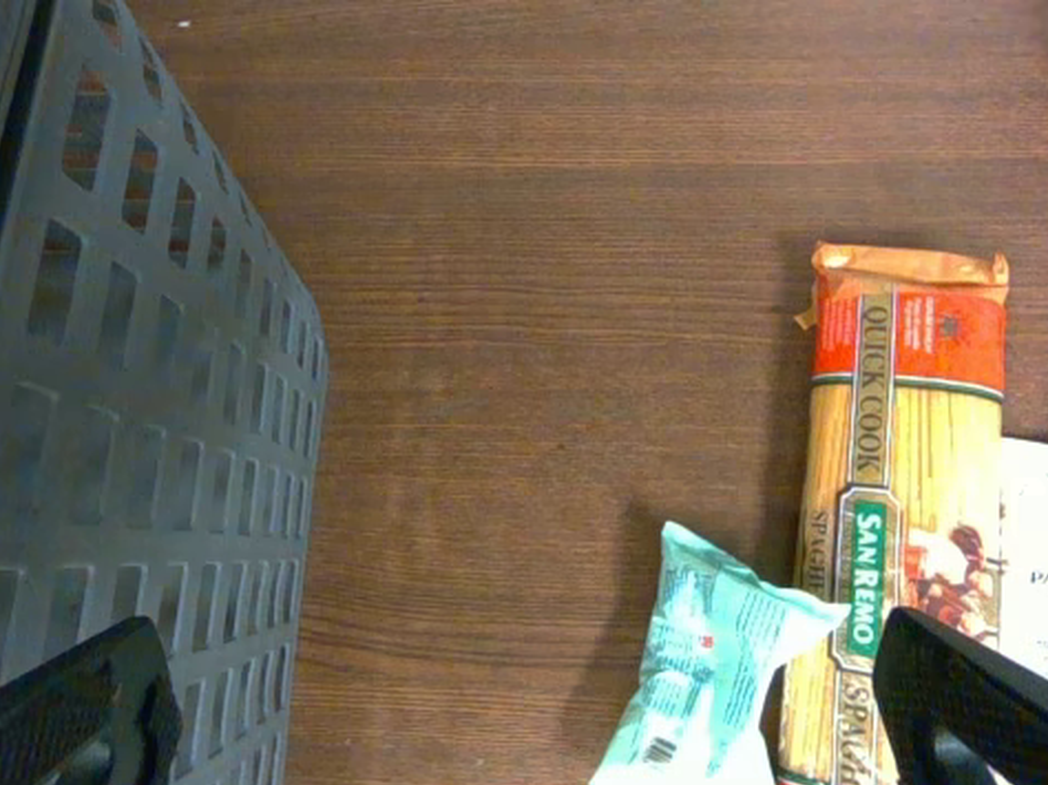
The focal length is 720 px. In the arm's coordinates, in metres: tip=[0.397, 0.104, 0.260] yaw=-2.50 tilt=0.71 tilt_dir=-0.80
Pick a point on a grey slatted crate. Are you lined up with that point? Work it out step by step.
Grey slatted crate: pixel (122, 500)
Going straight down, the gripper lands at: (581, 601)
Gap right in the image ≈ -0.110 m
Gap up in the image ≈ 0.028 m
Image right, in the arm's axes = (cos(yaw), sin(yaw)) = (cos(-2.50), sin(-2.50)) = (-0.801, -0.598)
Image up, in the arm's axes = (-sin(yaw), cos(yaw)) = (0.598, -0.801)
Move = gap right · image right + gap up · image up = -0.110 · (-0.801, -0.598) + 0.028 · (0.598, -0.801) = (0.105, 0.043) m
Goal = tip + move = (0.397, 0.104) + (0.105, 0.043) = (0.502, 0.147) m
Length of the move = √(0.105² + 0.043²) = 0.113 m
Lined up (within 0.02 m)? 0.113 ≥ 0.02, so no
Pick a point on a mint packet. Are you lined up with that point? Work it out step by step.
Mint packet: pixel (732, 622)
Going straight down, the gripper lands at: (581, 601)
Gap right in the image ≈ 0.067 m
Gap up in the image ≈ -0.007 m
Image right, in the arm's axes = (cos(yaw), sin(yaw)) = (cos(-2.50), sin(-2.50)) = (-0.801, -0.598)
Image up, in the arm's axes = (-sin(yaw), cos(yaw)) = (0.598, -0.801)
Move = gap right · image right + gap up · image up = 0.067 · (-0.801, -0.598) + (-0.007) · (0.598, -0.801) = (-0.058, -0.034) m
Goal = tip + move = (0.397, 0.104) + (-0.058, -0.034) = (0.339, 0.070) m
Length of the move = √((-0.058)² + (-0.034)²) = 0.067 m
Lined up (within 0.02 m)? 0.067 ≥ 0.02, so no
